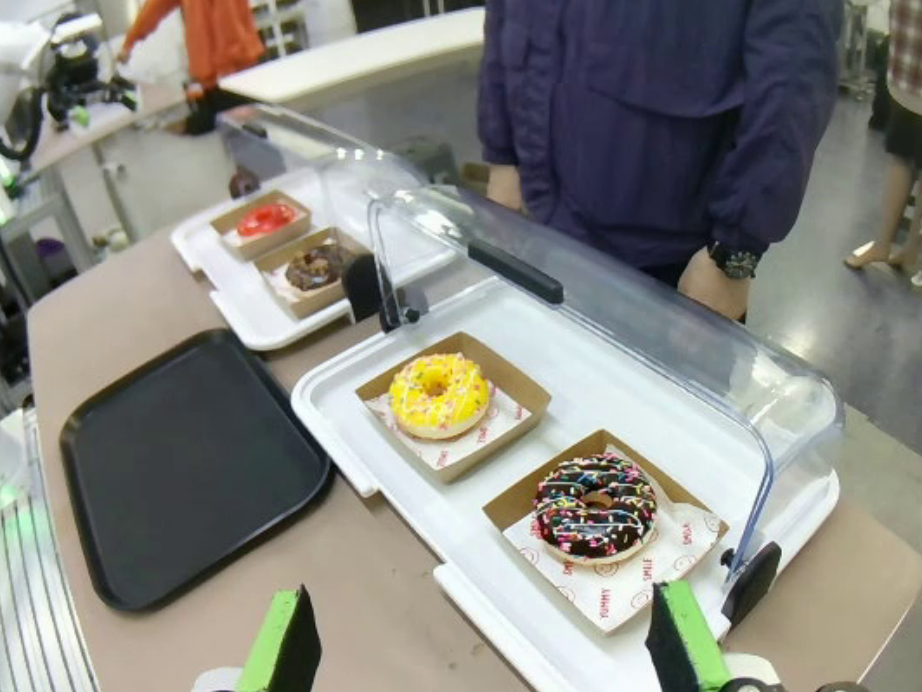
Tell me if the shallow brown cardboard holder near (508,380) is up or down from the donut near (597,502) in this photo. Up.
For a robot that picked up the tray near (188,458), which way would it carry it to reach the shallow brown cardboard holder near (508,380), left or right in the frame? Right.
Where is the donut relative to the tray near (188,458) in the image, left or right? Right.
